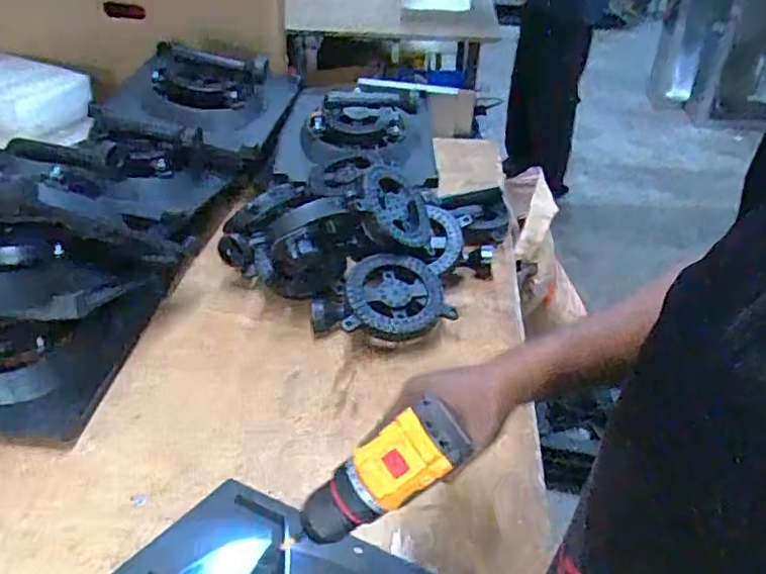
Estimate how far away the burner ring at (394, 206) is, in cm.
94.0
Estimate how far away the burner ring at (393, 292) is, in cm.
86.3
